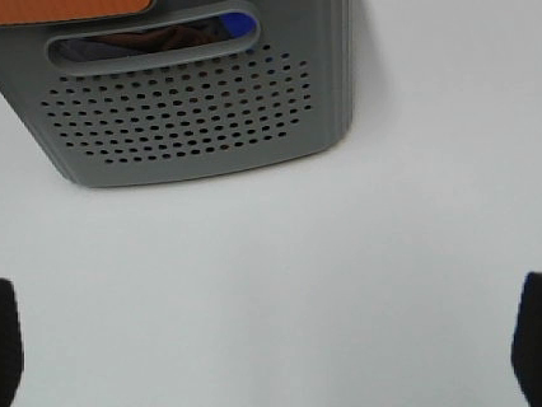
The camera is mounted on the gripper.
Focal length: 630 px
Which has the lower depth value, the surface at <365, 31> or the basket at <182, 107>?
The basket at <182, 107>
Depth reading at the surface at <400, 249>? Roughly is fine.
409mm
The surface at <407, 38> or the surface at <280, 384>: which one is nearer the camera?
The surface at <280, 384>
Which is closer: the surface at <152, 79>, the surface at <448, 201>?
The surface at <152, 79>
